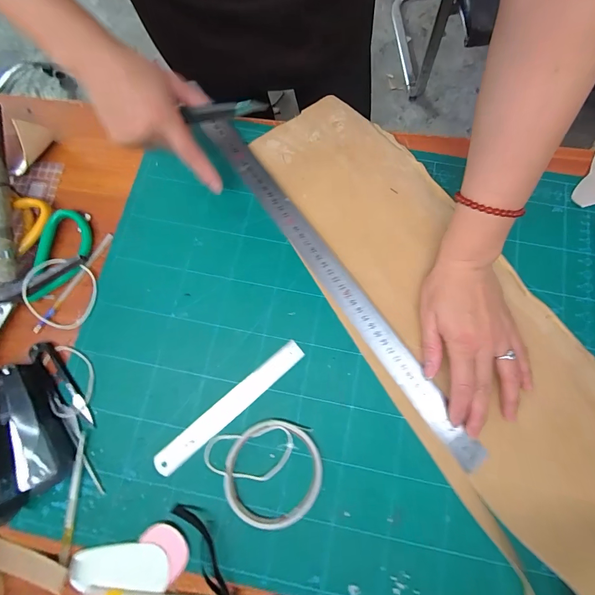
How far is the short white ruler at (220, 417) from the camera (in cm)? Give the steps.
Edge pixels: (156, 470), (299, 346)
True size ≈ 18.5 cm
Apparent size = √((299 - 156)² + (470 - 346)²) = 189 px
Focal length ≈ 330 px
Depth = focal length · true size / apparent size = 330 · 18.5 / 189 = 32.3 cm
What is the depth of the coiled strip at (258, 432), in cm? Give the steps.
Edge pixels: (204, 463), (322, 463)
True size ≈ 11.0 cm
Apparent size = 322 - 204 = 118 px
Depth = focal length · true size / apparent size = 330 · 11.0 / 118 = 30.8 cm
